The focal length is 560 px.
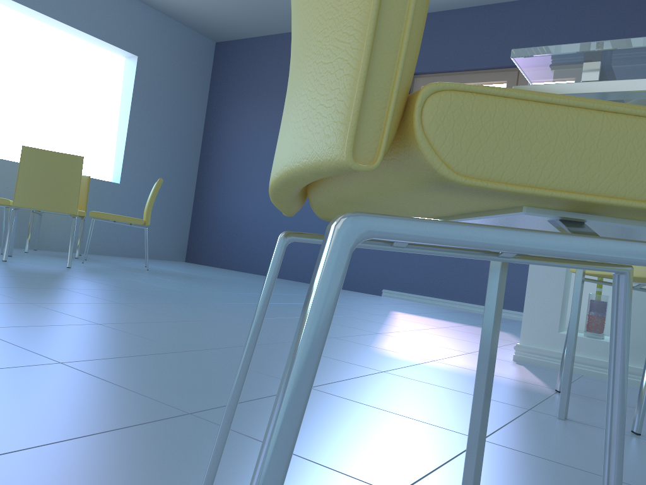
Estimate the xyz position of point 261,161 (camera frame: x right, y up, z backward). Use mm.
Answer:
(-636, 831, -5781)

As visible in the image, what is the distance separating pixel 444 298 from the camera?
456cm

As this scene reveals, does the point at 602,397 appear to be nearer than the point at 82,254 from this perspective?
Yes

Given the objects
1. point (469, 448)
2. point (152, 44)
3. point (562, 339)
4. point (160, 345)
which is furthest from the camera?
point (152, 44)

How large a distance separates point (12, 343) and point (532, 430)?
115cm

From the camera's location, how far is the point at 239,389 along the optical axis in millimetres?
540

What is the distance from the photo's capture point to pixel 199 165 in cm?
629

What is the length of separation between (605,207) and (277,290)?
3.77 m

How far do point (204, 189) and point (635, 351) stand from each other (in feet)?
16.5

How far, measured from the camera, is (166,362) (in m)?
1.29

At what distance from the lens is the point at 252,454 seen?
31.4 inches

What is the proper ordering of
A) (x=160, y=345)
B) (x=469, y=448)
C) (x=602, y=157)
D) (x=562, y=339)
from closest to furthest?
(x=602, y=157) < (x=469, y=448) < (x=160, y=345) < (x=562, y=339)

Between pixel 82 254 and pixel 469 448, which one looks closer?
pixel 469 448

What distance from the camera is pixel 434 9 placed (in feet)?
15.7

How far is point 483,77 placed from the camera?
4.59m

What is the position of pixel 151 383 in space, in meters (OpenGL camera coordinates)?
(-0.34, -0.28, -1.10)

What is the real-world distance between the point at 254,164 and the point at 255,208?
1.51ft

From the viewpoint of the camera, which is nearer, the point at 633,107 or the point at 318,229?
the point at 633,107

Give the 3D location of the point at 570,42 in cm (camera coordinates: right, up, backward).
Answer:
(186, 150, -419)

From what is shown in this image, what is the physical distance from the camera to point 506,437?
1.05m

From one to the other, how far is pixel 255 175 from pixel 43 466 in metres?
5.24

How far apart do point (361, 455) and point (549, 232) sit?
2.35ft

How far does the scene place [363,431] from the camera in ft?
3.20
